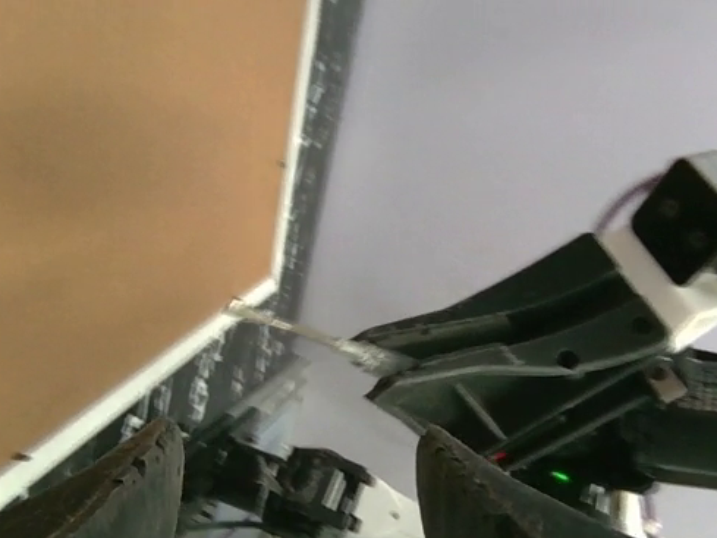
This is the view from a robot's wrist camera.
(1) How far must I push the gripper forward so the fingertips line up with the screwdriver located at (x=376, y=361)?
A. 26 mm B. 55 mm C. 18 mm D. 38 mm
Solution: B
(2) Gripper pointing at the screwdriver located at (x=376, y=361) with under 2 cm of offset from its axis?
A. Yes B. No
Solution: B
